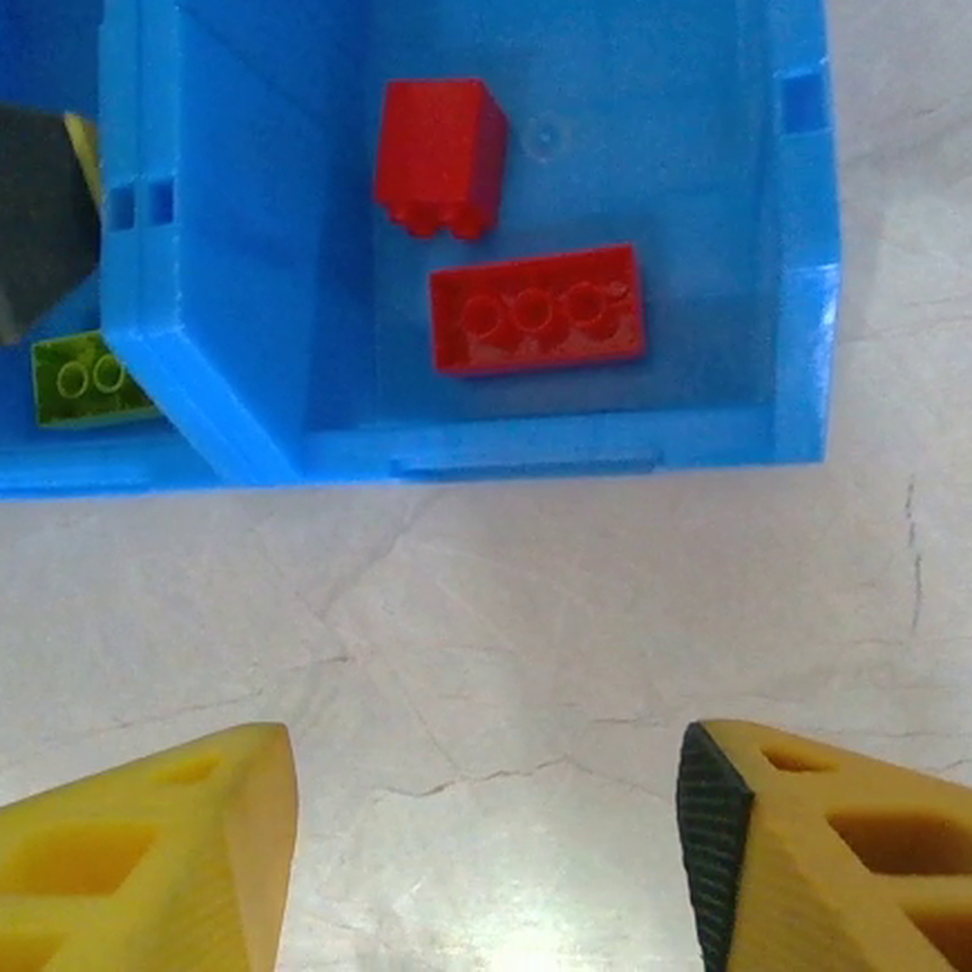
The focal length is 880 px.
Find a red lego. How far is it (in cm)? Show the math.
Location: (443, 132)
Edge pixels: (434, 233), (449, 82)
Apparent size = √((449 − 434)² + (233 − 82)²) = 152 px
Actual size ≈ 4.6 cm
Distance = focal length × actual size / apparent size = 880 × 4.6 / 152 = 26.6 cm
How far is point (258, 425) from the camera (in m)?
0.231
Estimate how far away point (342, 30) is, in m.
0.301
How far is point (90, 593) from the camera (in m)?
0.339
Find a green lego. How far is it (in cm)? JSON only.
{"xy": [86, 389], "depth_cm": 31.4}
